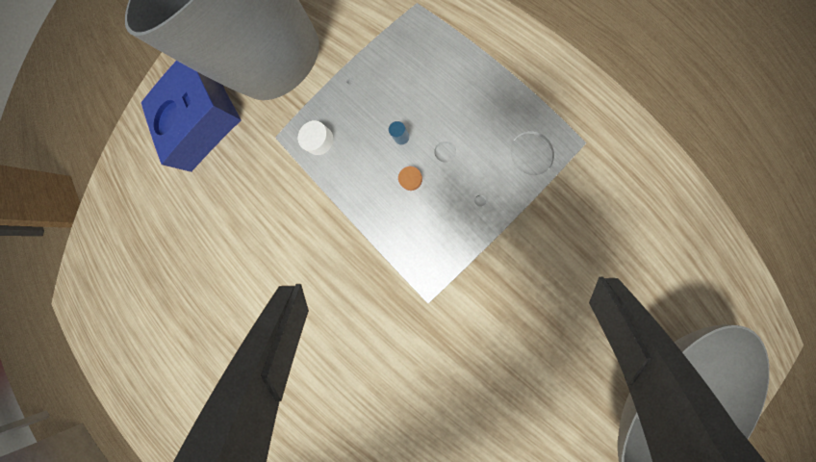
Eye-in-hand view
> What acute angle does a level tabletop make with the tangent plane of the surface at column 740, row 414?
Around 69 deg.
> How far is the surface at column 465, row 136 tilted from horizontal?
Around 0 deg.
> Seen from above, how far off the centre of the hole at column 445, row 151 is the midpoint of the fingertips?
Around 8.3 cm.
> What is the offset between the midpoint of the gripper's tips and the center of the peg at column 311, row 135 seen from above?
Around 15.0 cm.
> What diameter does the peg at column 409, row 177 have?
Around 1.8 cm.
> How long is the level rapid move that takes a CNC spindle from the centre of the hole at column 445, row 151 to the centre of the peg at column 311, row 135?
Around 10.6 cm.
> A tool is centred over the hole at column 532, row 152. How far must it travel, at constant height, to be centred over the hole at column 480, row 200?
Around 5.7 cm.
